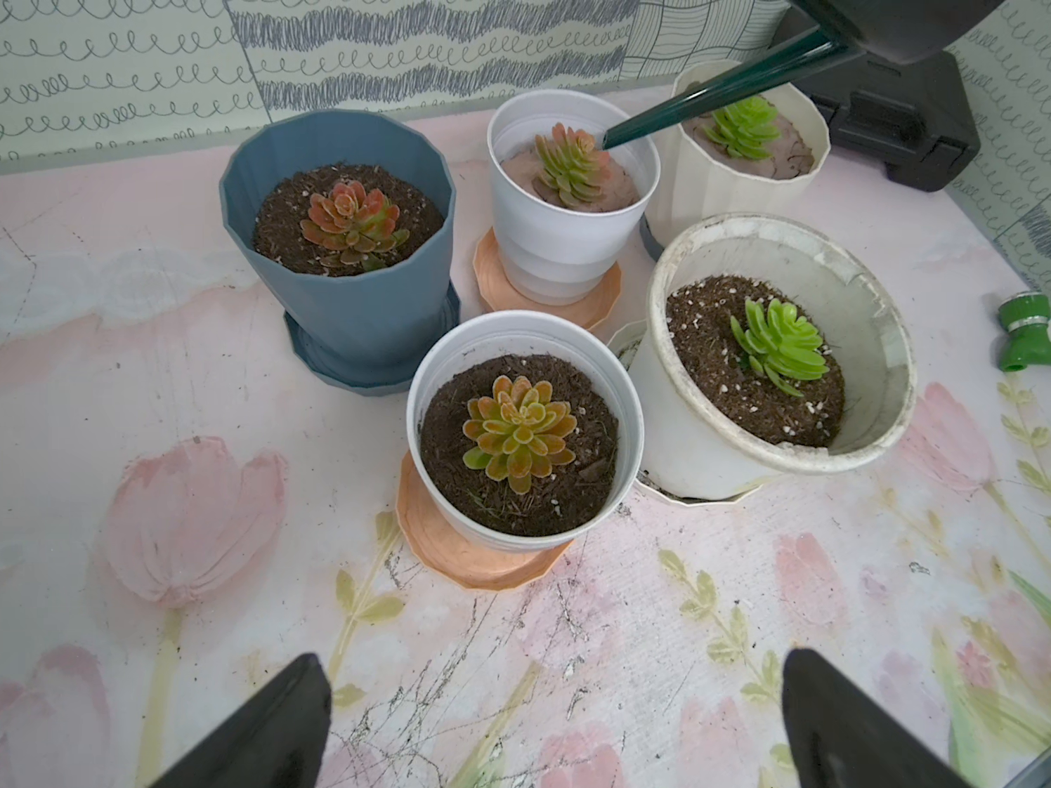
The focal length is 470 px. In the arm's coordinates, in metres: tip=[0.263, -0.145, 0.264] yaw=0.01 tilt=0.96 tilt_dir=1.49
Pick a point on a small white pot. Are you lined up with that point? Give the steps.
Small white pot: pixel (702, 188)
Going straight down, the gripper lands at: (508, 678)
Error right in the image ≈ 0.135 m
Error up in the image ≈ 0.321 m
Image right, in the arm's axes = (cos(yaw), sin(yaw)) = (cos(0.01), sin(0.01)) = (1.000, 0.010)
Image up, in the arm's axes = (-sin(yaw), cos(yaw)) = (-0.010, 1.000)
Move = error right × image right + error up × image up = 0.135 × (1.000, 0.010) + 0.321 × (-0.010, 1.000) = (0.132, 0.322) m
Target = tip + move = (0.263, -0.145) + (0.132, 0.322) = (0.395, 0.177) m
Distance to move = √(0.132² + 0.322²) = 0.348 m
Lined up (within 0.02 m)? 0.348 ≥ 0.02, so no
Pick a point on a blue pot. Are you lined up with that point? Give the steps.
Blue pot: pixel (365, 323)
Going straight down, the gripper lands at: (508, 678)
Error right in the image ≈ -0.103 m
Error up in the image ≈ 0.189 m
Image right, in the arm's axes = (cos(yaw), sin(yaw)) = (cos(0.01), sin(0.01)) = (1.000, 0.010)
Image up, in the arm's axes = (-sin(yaw), cos(yaw)) = (-0.010, 1.000)
Move = error right × image right + error up × image up = -0.103 × (1.000, 0.010) + 0.189 × (-0.010, 1.000) = (-0.105, 0.188) m
Target = tip + move = (0.263, -0.145) + (-0.105, 0.188) = (0.158, 0.043) m
Distance to move = √((-0.105)² + 0.188²) = 0.215 m
Lined up (within 0.02 m)? 0.215 ≥ 0.02, so no
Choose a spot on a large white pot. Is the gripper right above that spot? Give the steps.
Large white pot: pixel (707, 461)
Going straight down, the gripper lands at: (508, 678)
Error right in the image ≈ 0.116 m
Error up in the image ≈ 0.112 m
Image right, in the arm's axes = (cos(yaw), sin(yaw)) = (cos(0.01), sin(0.01)) = (1.000, 0.010)
Image up, in the arm's axes = (-sin(yaw), cos(yaw)) = (-0.010, 1.000)
Move = error right × image right + error up × image up = 0.116 × (1.000, 0.010) + 0.112 × (-0.010, 1.000) = (0.115, 0.113) m
Target = tip + move = (0.263, -0.145) + (0.115, 0.113) = (0.378, -0.032) m
Distance to move = √(0.115² + 0.113²) = 0.161 m
Lined up (within 0.02 m)? 0.161 ≥ 0.02, so no
